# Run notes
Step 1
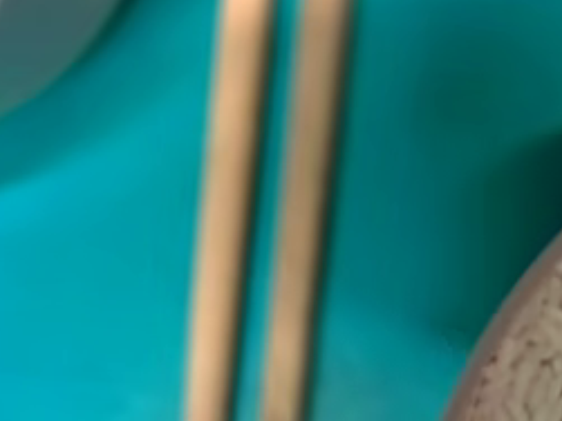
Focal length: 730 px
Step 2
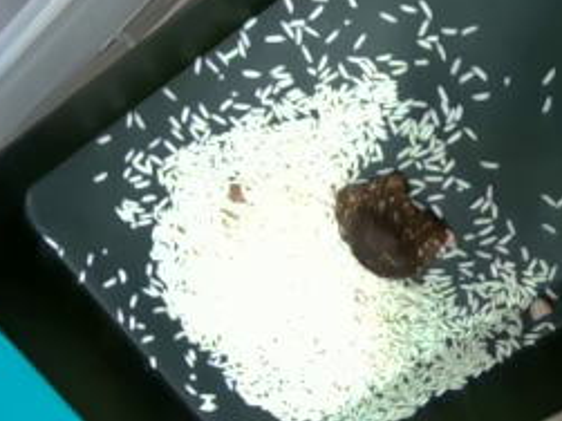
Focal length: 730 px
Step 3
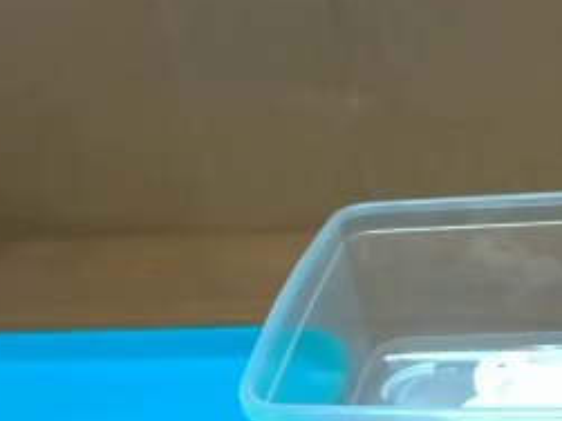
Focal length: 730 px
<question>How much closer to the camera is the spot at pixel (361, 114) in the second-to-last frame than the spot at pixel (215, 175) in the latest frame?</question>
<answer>40.8 centimetres</answer>
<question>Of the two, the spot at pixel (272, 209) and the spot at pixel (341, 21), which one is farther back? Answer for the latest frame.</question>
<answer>the spot at pixel (272, 209)</answer>
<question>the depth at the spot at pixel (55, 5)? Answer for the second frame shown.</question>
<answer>18.3 centimetres</answer>
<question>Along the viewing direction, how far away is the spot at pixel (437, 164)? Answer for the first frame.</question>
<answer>11.7 centimetres</answer>
